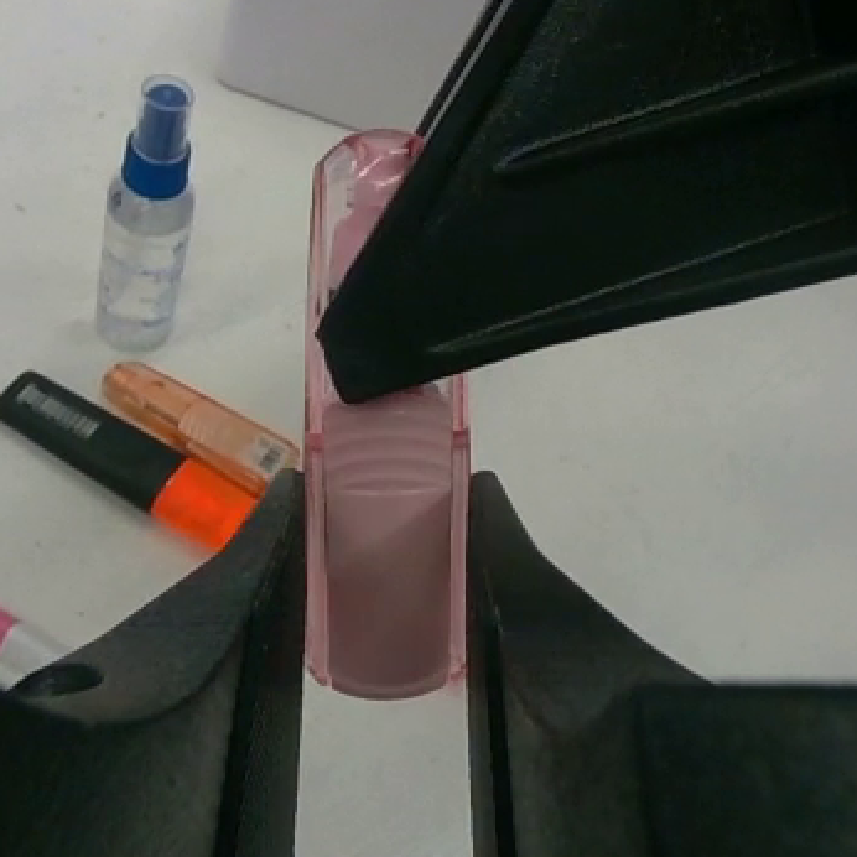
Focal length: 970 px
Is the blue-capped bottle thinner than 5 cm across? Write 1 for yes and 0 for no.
1
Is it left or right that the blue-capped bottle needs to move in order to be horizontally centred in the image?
right
